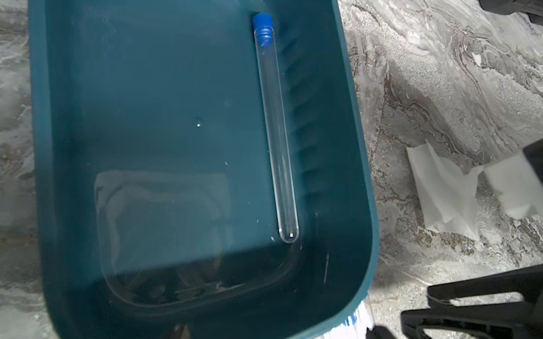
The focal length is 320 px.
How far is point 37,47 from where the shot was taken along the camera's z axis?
126 mm

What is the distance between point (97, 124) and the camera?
7.36 inches

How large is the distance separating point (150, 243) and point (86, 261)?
0.03 metres

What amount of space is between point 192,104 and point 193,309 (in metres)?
0.12

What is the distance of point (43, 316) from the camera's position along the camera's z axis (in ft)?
0.54

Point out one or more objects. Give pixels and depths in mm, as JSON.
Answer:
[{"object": "tray", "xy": [36, 92], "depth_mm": 123}, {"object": "lone test tube", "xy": [276, 130], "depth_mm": 247}]

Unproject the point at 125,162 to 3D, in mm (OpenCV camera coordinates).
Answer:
(-84, -4, 190)

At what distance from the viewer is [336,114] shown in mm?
214

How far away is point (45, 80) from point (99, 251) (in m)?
0.09

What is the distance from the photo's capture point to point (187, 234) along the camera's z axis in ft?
0.66

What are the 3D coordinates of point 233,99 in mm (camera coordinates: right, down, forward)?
(-28, -47, 234)

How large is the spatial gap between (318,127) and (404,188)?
0.13 metres

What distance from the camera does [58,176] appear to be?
0.13 meters

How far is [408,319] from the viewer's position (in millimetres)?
222

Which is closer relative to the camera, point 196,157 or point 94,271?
point 94,271

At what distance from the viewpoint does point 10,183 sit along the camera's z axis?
167 mm

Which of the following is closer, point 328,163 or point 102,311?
point 102,311

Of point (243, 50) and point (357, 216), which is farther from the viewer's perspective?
point (243, 50)
